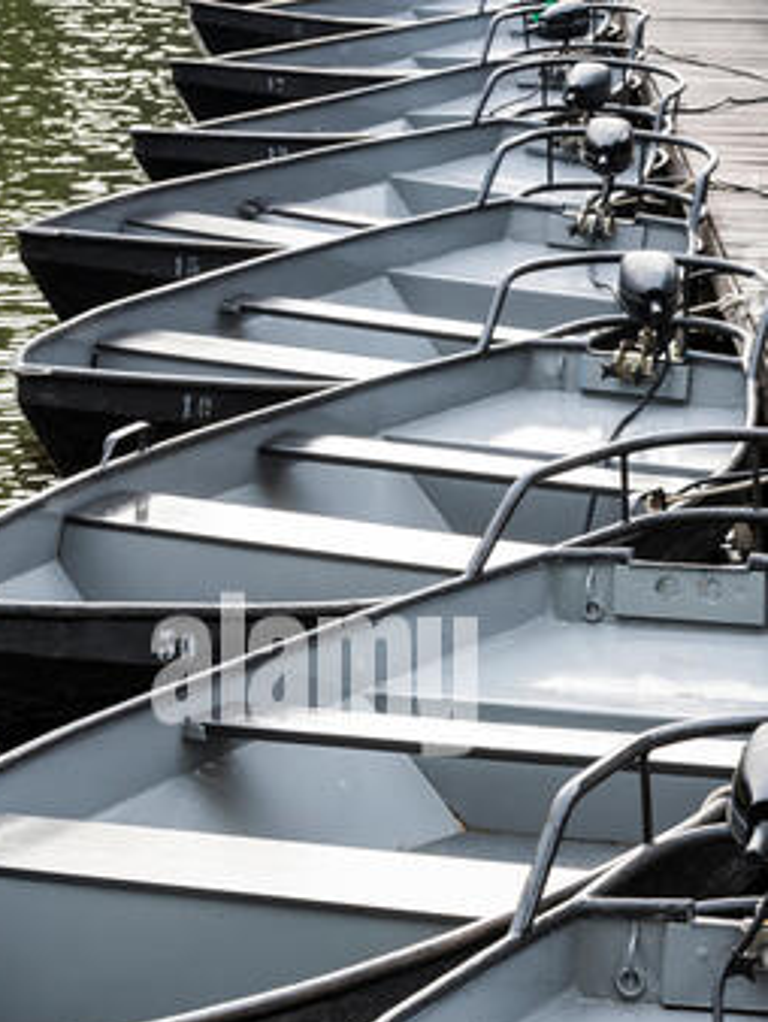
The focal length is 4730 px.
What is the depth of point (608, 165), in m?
14.891
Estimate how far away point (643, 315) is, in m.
12.152
